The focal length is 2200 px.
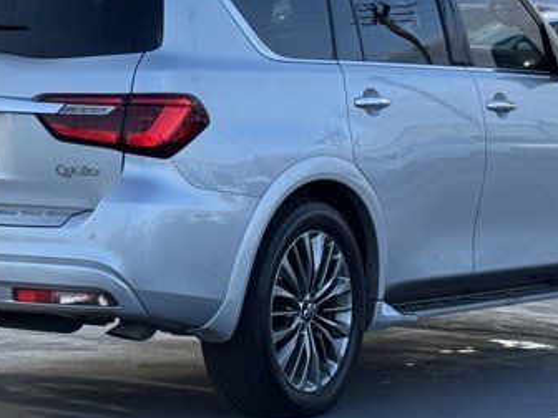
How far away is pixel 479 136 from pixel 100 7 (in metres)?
2.01

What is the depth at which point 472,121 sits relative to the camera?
355 inches

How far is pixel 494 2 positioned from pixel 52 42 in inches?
103

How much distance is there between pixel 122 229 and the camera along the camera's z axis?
742 cm

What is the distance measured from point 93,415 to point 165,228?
3.80ft

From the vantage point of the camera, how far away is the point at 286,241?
7.97m

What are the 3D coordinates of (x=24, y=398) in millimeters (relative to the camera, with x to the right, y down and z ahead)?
(-1002, 748, 8639)

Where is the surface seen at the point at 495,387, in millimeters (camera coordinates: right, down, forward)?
(910, 750, 9306)

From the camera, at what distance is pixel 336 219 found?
27.0 ft

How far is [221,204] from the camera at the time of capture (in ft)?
25.0

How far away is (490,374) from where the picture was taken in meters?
9.67

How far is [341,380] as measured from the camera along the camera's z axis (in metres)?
8.41

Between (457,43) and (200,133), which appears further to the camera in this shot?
(457,43)

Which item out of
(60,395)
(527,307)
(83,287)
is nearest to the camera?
(83,287)

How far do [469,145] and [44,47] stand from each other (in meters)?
2.08

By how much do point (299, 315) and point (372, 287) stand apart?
1.64 ft

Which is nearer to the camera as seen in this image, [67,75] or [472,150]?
[67,75]

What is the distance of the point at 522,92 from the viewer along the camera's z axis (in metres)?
9.44

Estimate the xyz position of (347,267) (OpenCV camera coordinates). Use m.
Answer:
(0.26, 0.22, 8.35)

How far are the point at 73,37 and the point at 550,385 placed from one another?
2878mm

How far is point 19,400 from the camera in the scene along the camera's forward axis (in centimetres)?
860

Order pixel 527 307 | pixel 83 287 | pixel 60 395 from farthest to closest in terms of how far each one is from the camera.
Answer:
pixel 527 307 > pixel 60 395 > pixel 83 287

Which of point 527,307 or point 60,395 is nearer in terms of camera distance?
point 60,395
